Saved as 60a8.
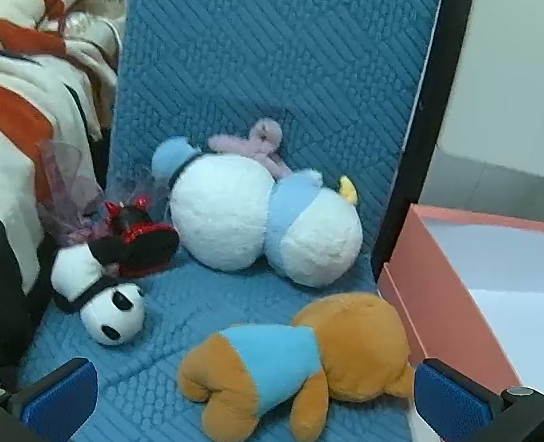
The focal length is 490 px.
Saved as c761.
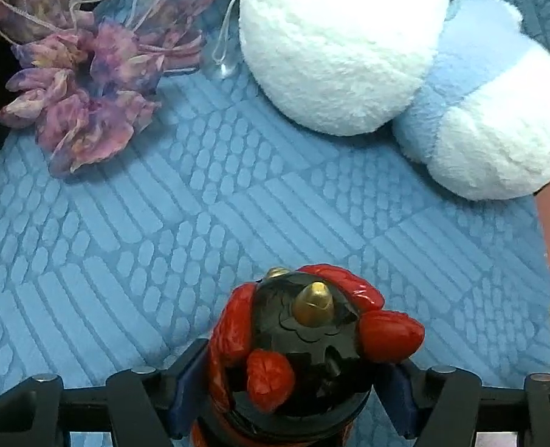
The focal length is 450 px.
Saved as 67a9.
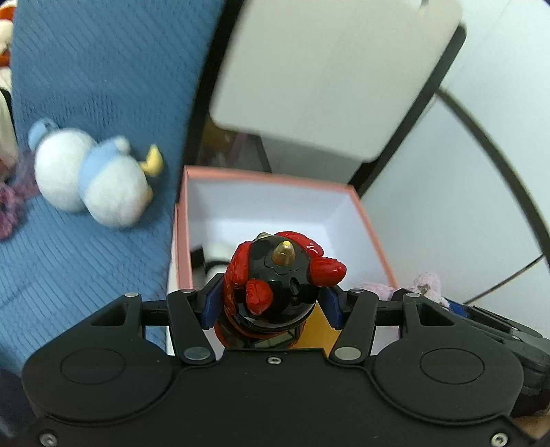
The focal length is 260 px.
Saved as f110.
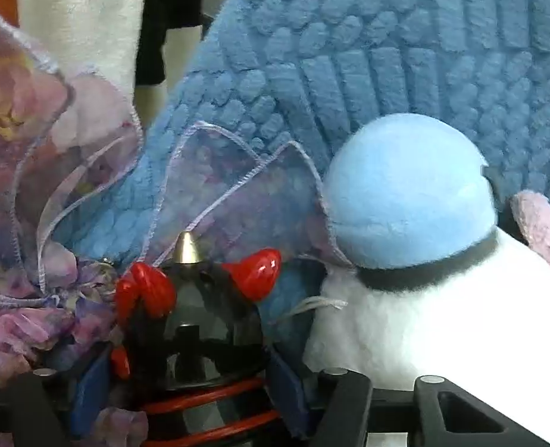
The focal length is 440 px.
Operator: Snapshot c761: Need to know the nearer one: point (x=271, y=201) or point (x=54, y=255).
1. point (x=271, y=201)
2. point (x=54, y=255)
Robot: 2.
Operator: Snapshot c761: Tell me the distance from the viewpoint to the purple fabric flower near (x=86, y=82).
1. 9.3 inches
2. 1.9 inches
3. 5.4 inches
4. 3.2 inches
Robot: 1.
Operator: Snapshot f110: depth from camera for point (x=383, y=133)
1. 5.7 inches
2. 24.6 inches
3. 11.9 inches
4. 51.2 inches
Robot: 1.
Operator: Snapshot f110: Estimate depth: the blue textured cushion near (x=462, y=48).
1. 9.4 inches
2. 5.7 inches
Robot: 2.
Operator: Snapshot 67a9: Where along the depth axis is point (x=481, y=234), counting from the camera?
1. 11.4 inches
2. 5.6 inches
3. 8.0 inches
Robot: 1.
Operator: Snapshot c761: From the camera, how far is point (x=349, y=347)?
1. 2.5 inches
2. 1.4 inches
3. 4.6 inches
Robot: 3.
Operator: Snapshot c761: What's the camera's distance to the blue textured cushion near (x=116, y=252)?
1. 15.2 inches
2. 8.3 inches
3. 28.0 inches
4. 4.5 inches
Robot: 2.
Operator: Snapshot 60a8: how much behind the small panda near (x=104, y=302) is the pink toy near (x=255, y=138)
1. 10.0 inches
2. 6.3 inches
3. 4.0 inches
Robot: 2.
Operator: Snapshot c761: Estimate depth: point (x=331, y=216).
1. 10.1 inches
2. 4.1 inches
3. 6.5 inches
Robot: 1.
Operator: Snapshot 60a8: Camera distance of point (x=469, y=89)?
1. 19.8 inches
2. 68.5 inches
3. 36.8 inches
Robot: 1.
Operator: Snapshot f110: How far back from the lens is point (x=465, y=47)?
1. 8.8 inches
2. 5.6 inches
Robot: 2.
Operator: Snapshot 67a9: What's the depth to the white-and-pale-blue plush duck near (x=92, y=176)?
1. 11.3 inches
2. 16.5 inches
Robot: 1.
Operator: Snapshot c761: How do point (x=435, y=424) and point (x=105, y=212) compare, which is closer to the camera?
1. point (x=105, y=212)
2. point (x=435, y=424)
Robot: 2.
